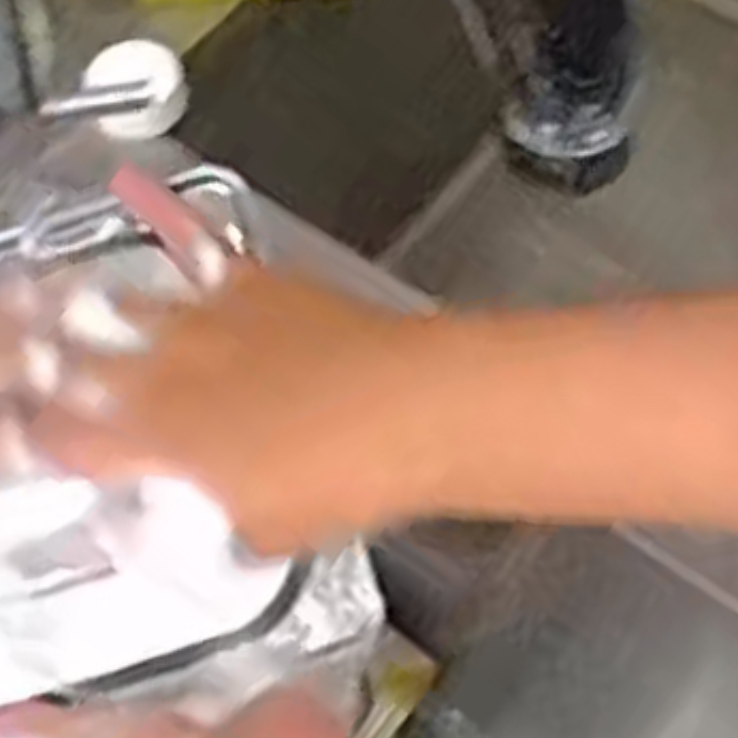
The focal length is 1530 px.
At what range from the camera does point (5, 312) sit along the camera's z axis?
1.572 ft

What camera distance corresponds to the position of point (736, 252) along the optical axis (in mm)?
1132

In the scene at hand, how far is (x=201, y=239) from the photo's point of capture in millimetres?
478

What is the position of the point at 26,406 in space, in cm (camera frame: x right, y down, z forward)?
(-10.4, 1.1, 46.5)

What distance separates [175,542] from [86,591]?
32 mm

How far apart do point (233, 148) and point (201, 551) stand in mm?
653

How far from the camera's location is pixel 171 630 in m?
0.482

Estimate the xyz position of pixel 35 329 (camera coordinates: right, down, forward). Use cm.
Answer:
(-10.4, -1.2, 47.5)

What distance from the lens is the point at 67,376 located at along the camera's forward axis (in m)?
0.461

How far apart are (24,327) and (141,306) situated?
0.039m

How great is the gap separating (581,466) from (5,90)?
0.587 feet

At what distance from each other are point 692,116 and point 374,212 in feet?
0.785

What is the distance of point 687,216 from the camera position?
113.2cm

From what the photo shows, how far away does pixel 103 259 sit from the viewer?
487 mm

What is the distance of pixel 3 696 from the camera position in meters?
0.482

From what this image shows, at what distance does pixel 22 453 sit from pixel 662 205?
0.749 meters

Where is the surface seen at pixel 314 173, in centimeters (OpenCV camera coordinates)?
(-4.0, -14.3, 111.4)

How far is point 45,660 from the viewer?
0.482 meters
